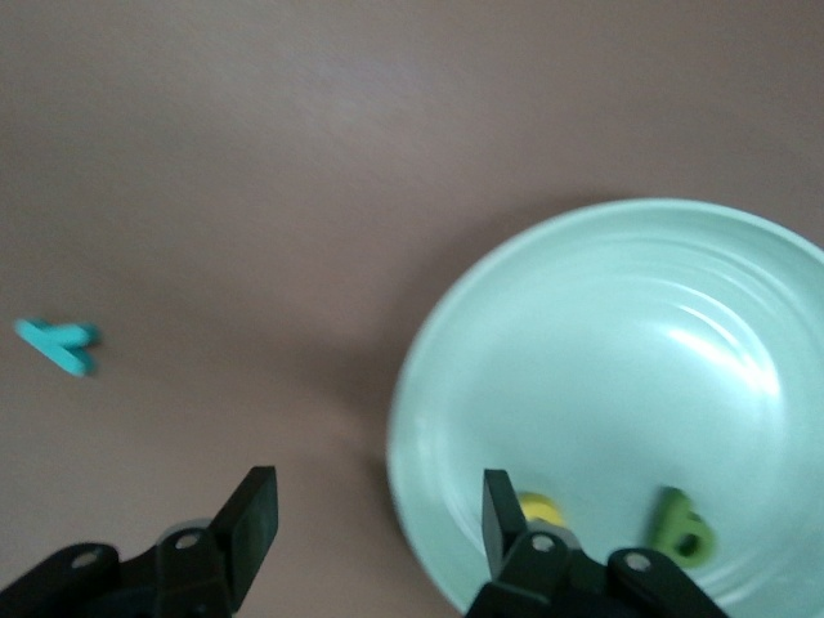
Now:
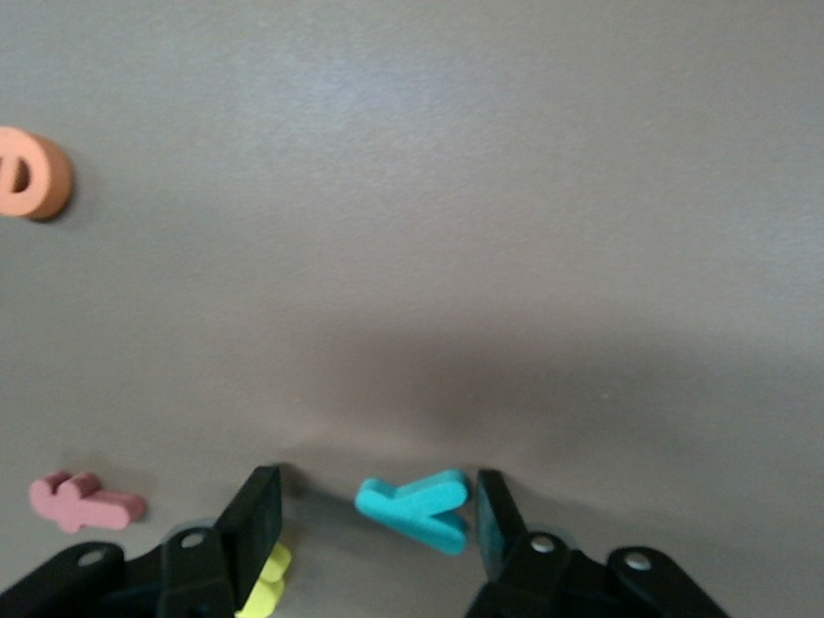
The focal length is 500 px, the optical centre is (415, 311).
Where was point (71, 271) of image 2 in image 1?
out of view
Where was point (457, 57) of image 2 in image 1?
[129, 60]
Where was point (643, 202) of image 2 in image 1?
[224, 179]
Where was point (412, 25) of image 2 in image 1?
[105, 32]
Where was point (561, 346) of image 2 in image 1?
[165, 258]
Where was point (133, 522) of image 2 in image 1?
out of view
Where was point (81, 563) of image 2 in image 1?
on the gripper
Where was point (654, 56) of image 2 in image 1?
[243, 90]
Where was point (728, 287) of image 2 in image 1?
[266, 245]
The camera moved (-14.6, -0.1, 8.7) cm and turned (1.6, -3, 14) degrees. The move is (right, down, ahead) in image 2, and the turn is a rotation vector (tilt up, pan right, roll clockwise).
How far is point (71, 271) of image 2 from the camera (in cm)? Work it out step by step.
Same point in image 1: out of view, so can't triangulate
Depth by eye ≈ 15.6 cm
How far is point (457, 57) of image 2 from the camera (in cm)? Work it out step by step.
Same point in image 1: (129, 60)
Lens distortion: small
With the camera's turn undone = (129, 60) rotated by (-1.6, 3, -14) degrees = (118, 154)
Shift in x = 118 − 457 = -339 px
Pixels from centre = 118 − 415 = -297 px
Depth = (focal length × move right − pixels from centre × move ahead) / shift = (500 × (-14.6) − (-297) × 8.7) / (-339) = (-7300 − (-2583.9)) / (-339) = -4716.1 / (-339) = 13.9 cm
